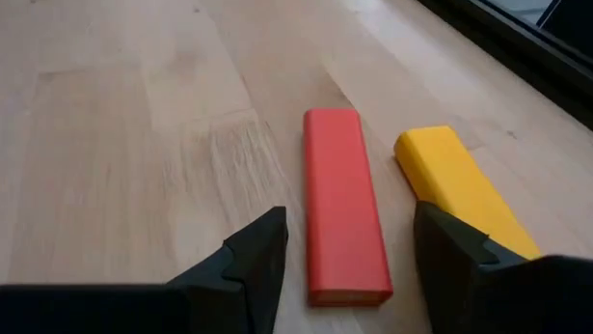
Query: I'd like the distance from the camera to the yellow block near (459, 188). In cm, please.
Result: roughly 10.3 centimeters
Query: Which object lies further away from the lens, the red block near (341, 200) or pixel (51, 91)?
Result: pixel (51, 91)
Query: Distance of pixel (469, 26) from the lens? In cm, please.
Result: roughly 20.2 centimeters
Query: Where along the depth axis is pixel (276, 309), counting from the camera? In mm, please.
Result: roughly 86 millimeters
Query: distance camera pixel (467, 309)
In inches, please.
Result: roughly 2.6 inches
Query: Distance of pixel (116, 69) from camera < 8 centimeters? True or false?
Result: false
